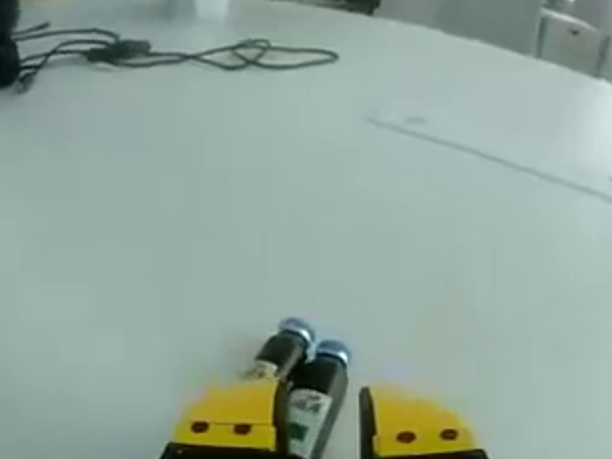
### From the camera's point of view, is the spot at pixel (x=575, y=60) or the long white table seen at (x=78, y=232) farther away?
The spot at pixel (x=575, y=60)

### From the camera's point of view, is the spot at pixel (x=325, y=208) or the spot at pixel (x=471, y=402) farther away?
The spot at pixel (x=325, y=208)

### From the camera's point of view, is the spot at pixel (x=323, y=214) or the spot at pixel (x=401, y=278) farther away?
The spot at pixel (x=323, y=214)

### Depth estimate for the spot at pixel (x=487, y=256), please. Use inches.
8.9 inches

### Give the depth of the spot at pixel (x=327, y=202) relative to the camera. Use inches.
10.3 inches

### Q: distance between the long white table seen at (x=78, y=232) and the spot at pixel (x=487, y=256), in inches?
9.2 inches

